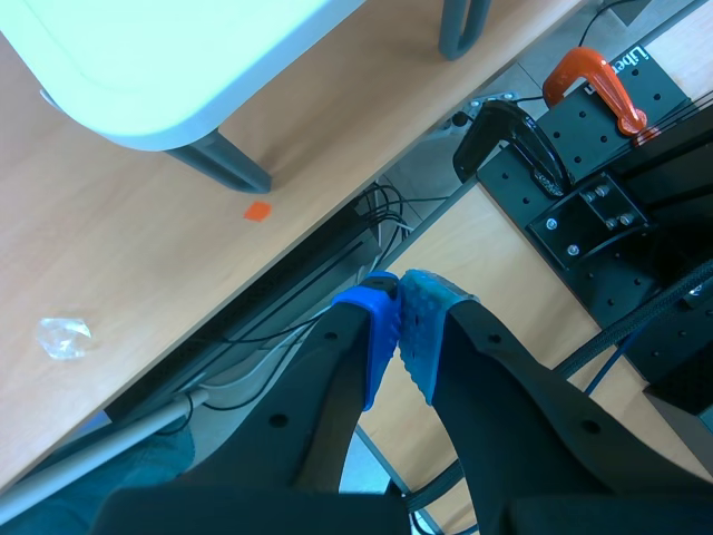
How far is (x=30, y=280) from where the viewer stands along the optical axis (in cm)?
46.8

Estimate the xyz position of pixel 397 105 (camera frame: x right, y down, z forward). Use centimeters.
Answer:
(3.7, -17.0, 43.6)

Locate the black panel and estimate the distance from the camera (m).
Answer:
(668, 83), 0.393 m

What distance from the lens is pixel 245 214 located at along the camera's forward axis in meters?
0.45

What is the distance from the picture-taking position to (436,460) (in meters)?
0.42

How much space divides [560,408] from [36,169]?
0.57 metres

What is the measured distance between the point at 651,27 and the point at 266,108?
1.12 metres

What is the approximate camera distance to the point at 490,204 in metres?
0.41

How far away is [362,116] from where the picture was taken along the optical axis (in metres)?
0.44

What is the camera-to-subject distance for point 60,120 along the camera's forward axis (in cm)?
47.2

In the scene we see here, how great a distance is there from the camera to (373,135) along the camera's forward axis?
0.44 metres

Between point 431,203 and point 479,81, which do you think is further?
point 431,203

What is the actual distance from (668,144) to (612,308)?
17.6 cm

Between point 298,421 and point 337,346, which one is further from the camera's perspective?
point 337,346

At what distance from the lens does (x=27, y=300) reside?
0.47m

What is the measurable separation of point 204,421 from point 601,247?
1.13 m

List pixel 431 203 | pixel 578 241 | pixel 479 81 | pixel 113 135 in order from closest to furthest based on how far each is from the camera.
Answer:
1. pixel 113 135
2. pixel 578 241
3. pixel 479 81
4. pixel 431 203

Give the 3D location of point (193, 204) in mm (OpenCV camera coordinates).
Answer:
(-173, -74, 454)

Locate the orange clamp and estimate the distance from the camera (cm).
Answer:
(597, 81), 38.8 cm
